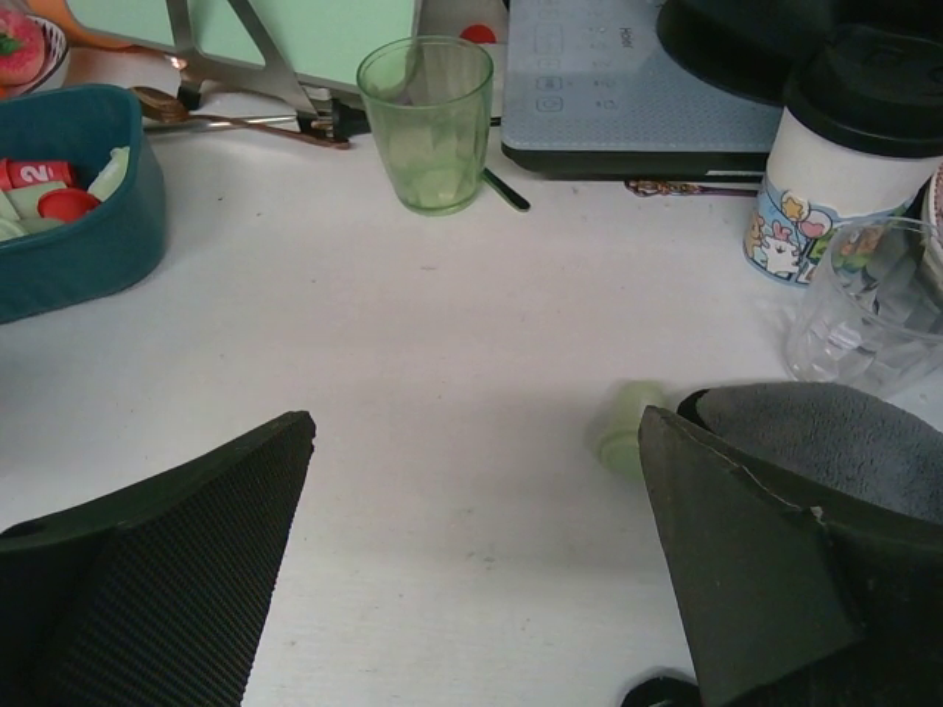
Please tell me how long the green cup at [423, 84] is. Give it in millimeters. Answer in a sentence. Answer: At its longest, the green cup at [423, 84] measures roughly 111 mm.
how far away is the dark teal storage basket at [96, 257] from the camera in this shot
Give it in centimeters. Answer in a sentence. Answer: Measured from the camera, the dark teal storage basket at [96, 257] is 34.0 cm away.
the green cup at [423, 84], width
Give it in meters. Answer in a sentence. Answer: Width-wise, the green cup at [423, 84] comes in at 0.071 m.
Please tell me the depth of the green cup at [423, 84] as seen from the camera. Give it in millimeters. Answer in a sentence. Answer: In this image, the depth of the green cup at [423, 84] is roughly 390 mm.
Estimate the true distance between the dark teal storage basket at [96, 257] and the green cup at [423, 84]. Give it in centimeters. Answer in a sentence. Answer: The Euclidean distance from the dark teal storage basket at [96, 257] to the green cup at [423, 84] measures 23.3 cm.
